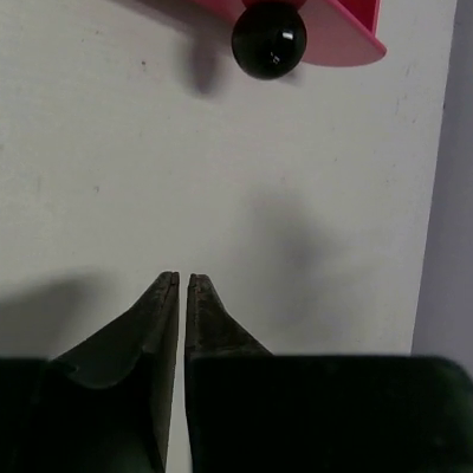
Query: Can I get the width of the round black knob?
Result: I'd say 0.030 m.
Query: I'd like the distance from the camera to the round black knob.
Result: About 0.183 m from the camera.
